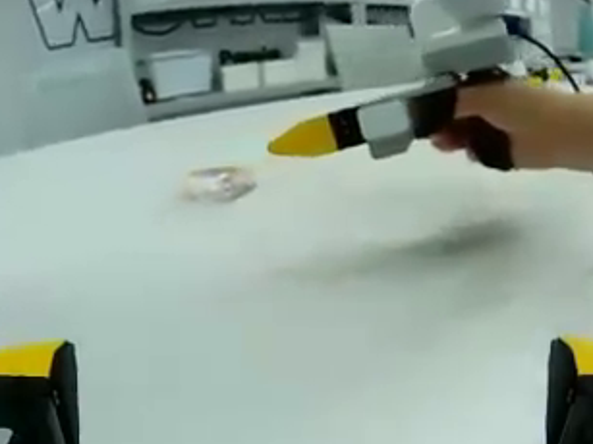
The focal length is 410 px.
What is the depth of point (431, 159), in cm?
53.2
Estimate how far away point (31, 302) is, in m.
0.245
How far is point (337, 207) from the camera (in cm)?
39.9
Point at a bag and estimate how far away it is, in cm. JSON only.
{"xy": [217, 182], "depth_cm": 44.2}
